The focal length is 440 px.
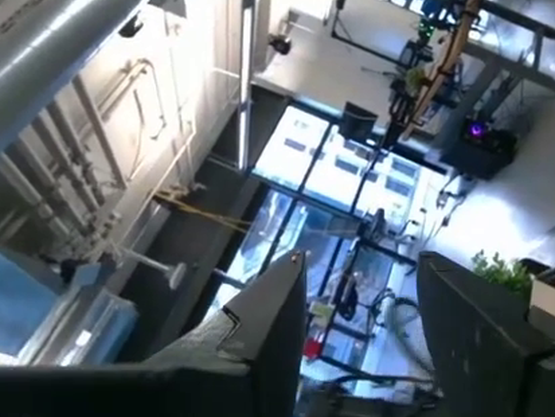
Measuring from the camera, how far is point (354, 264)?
4.752 metres

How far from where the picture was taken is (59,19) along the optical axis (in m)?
2.103

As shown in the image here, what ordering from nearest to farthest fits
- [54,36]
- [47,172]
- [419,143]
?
[54,36] < [47,172] < [419,143]

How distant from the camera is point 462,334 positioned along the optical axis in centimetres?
7.8

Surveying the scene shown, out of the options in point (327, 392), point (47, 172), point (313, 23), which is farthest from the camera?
point (313, 23)

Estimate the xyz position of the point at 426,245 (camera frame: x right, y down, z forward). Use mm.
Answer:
(1641, 406, 4648)

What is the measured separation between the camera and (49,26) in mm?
2076

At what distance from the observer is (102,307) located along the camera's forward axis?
12.911ft

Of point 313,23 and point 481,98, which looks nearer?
point 481,98

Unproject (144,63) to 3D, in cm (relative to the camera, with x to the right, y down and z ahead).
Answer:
(-105.1, -115.8, 360.8)

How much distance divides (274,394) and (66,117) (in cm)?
319.8

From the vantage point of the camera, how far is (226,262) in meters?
4.813

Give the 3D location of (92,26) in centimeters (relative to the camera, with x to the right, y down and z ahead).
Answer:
(-89.0, -88.4, 220.4)

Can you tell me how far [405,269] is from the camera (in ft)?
15.559

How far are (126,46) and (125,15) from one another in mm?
1030

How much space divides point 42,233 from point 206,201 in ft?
6.416

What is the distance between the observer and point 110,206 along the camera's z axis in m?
3.823

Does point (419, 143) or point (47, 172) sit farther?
point (419, 143)

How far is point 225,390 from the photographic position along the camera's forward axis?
4.5cm

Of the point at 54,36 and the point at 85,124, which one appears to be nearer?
the point at 54,36

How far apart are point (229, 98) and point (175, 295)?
2290 millimetres

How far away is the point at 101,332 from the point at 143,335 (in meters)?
0.627

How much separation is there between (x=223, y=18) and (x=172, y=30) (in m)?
0.698
